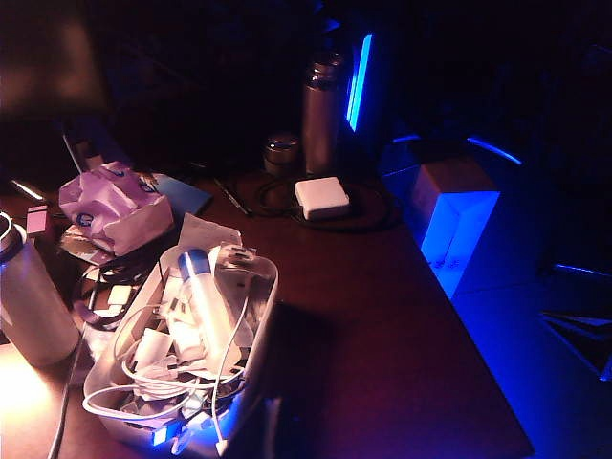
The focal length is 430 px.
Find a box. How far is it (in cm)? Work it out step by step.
Location: (453, 196)
Edge pixels: (409, 204), (479, 237)
Size in the image = sqrt((479 - 409)**2 + (237 - 204)**2) = 77 px
Real size ~ 14.9 cm
Depth = focal length * real size / size in the image = 430 * 14.9 / 77 = 83.2 cm
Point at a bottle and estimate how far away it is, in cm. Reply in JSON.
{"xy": [39, 325], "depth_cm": 48.2}
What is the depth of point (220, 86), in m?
1.037
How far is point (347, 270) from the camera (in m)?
0.663
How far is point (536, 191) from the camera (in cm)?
202.6
